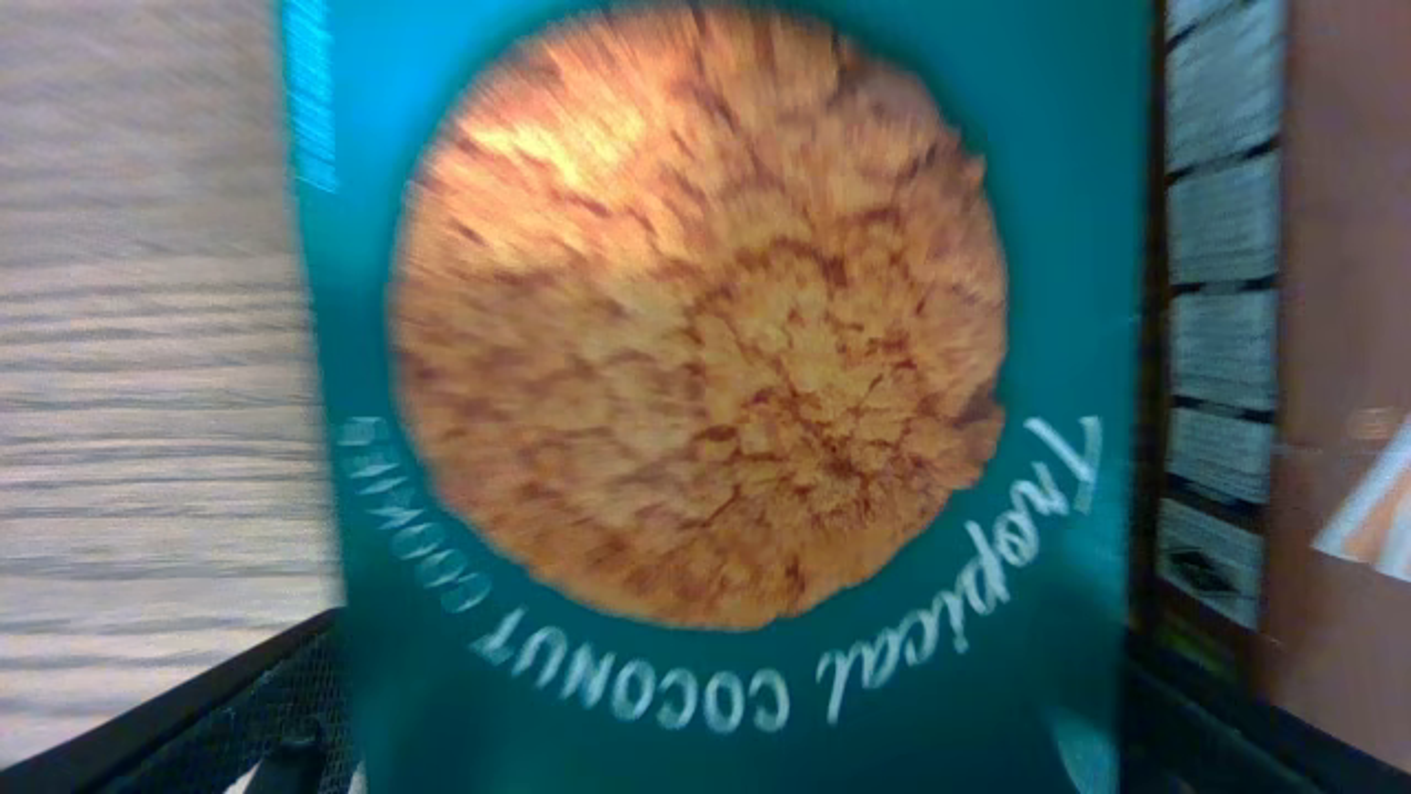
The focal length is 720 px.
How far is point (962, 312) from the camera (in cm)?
6.3
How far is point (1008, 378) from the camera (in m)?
0.064
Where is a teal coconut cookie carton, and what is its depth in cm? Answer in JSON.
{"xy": [722, 241], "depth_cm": 6.4}
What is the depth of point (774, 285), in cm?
6.4
